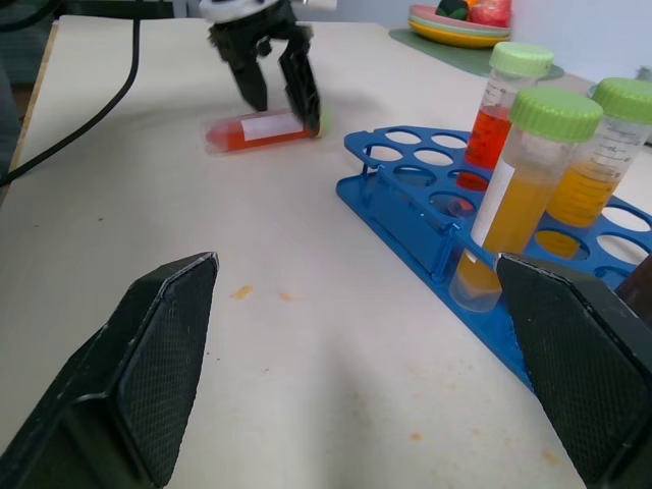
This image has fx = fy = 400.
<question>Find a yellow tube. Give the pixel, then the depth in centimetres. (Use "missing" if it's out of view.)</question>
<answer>595,176, 21.1 centimeters</answer>
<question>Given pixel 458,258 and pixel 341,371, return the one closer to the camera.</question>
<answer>pixel 341,371</answer>
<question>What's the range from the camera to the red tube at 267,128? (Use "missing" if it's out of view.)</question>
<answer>about 34.5 centimeters</answer>
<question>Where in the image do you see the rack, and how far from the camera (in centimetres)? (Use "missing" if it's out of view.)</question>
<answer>408,195, 23.9 centimeters</answer>
